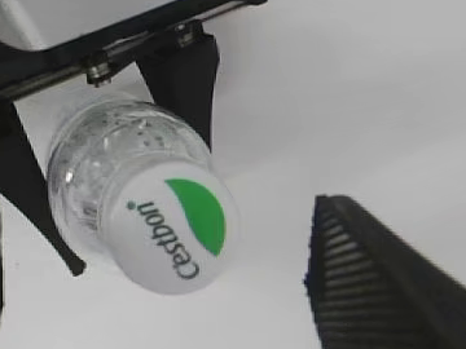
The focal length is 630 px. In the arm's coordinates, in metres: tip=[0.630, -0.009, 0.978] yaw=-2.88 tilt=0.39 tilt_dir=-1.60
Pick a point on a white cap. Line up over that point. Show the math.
White cap: pixel (168, 220)
Going straight down, the gripper lands at: (150, 223)
Error right in the picture ≈ 0.004 m
Error up in the picture ≈ 0.000 m
Picture right, in the arm's axes = (cos(yaw), sin(yaw)) = (cos(-2.88), sin(-2.88)) = (-0.966, -0.259)
Picture up, in the arm's axes = (-sin(yaw), cos(yaw)) = (0.259, -0.966)
Move = error right · picture right + error up · picture up = 0.004 · (-0.966, -0.259) + 0.000 · (0.259, -0.966) = (-0.004, -0.001) m
Goal = tip + move = (0.630, -0.009) + (-0.004, -0.001) = (0.626, -0.010) m
Length of the move = √((-0.004)² + (-0.001)²) = 0.004 m
Already lined up (within 0.02 m)? 0.004 < 0.02, so yes
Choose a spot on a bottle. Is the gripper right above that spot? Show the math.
Bottle: pixel (140, 199)
Going straight down, the gripper lands at: (150, 223)
Error right in the picture ≈ -0.003 m
Error up in the picture ≈ 0.005 m
Picture right, in the arm's axes = (cos(yaw), sin(yaw)) = (cos(-2.88), sin(-2.88)) = (-0.966, -0.259)
Picture up, in the arm's axes = (-sin(yaw), cos(yaw)) = (0.259, -0.966)
Move = error right · picture right + error up · picture up = -0.003 · (-0.966, -0.259) + 0.005 · (0.259, -0.966) = (0.004, -0.004) m
Goal = tip + move = (0.630, -0.009) + (0.004, -0.004) = (0.634, -0.013) m
Length of the move = √(0.004² + (-0.004)²) = 0.006 m
Lined up (within 0.02 m)? 0.006 < 0.02, so yes
